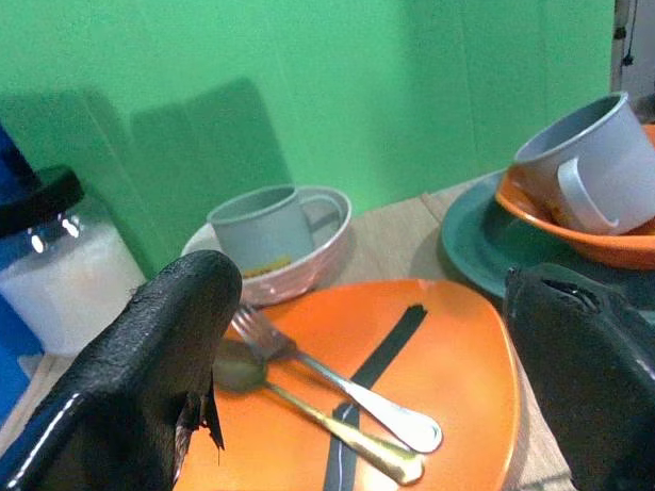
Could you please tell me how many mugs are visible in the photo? Two mugs
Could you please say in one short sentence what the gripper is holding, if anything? The gripper does not appear to be holding anything.
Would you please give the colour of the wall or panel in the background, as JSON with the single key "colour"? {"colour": "green"}
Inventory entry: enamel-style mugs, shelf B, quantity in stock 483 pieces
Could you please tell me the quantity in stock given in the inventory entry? 483 pieces
Quick one: depth of pixel [574, 459]? The camera is separated from pixel [574, 459] by 7.7 cm.
